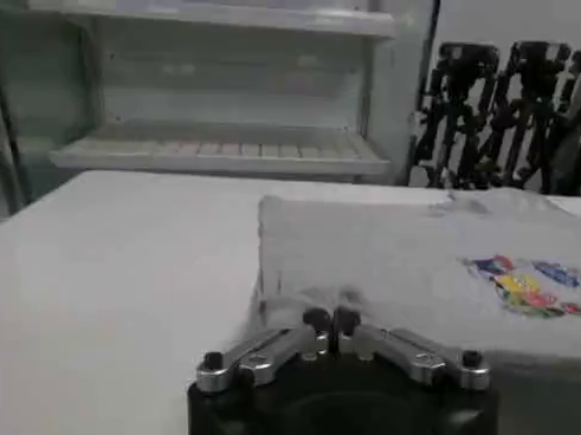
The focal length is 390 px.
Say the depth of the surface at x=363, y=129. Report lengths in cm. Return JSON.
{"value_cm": 137}
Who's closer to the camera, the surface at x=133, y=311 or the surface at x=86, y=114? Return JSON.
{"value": "surface at x=133, y=311"}
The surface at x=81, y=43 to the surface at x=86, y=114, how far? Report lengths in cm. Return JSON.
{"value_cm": 21}
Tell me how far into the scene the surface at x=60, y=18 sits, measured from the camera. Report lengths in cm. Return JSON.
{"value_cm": 114}
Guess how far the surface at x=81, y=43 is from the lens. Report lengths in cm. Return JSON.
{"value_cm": 124}
